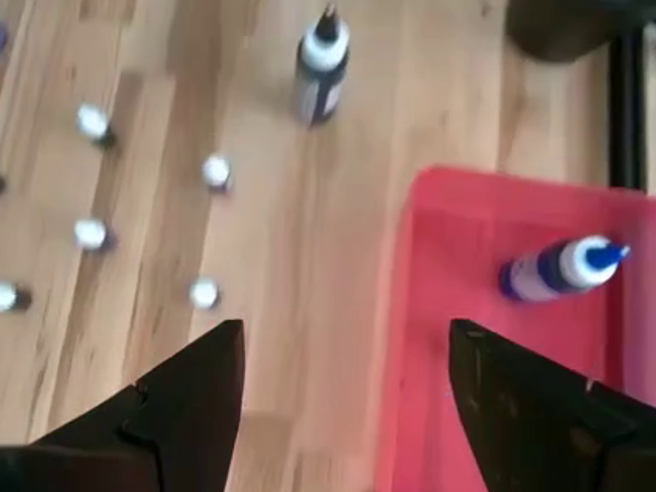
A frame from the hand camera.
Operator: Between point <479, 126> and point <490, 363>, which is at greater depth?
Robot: Point <479, 126>.
